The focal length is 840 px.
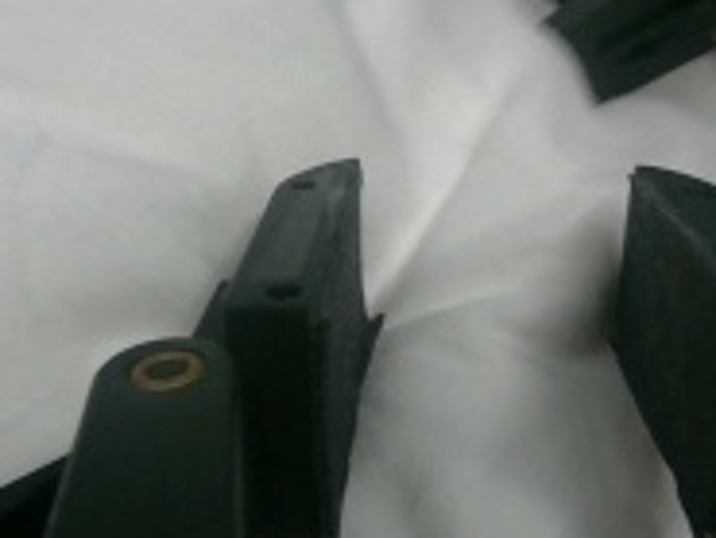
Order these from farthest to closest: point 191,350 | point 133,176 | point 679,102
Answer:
point 679,102
point 133,176
point 191,350

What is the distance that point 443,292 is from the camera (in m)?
0.143

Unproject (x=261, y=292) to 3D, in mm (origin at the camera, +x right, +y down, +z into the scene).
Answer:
(-9, 2, 82)

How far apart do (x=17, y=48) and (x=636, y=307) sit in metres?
0.101

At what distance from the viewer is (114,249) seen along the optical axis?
4.87 inches

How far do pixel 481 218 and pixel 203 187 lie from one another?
0.052 metres

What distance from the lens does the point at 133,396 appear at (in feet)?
0.237

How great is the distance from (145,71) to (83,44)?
10mm

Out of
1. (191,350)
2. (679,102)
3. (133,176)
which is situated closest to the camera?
(191,350)

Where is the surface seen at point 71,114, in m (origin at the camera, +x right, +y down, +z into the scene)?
(-0.044, -0.024, 0.132)

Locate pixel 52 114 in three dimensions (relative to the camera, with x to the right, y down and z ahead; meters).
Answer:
(-0.046, -0.024, 0.130)

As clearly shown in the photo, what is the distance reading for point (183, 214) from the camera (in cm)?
13.2

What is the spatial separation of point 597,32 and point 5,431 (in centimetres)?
13.6

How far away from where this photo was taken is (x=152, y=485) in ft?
0.204

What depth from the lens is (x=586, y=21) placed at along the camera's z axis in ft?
0.576

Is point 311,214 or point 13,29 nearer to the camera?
point 311,214

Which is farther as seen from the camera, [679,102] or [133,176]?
[679,102]

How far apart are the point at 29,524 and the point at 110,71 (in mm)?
87

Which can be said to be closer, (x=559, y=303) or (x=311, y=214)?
(x=311, y=214)

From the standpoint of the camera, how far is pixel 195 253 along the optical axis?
0.130m

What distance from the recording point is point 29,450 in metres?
0.112

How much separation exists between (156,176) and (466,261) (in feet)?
0.176

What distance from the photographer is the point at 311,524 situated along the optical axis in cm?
8.7
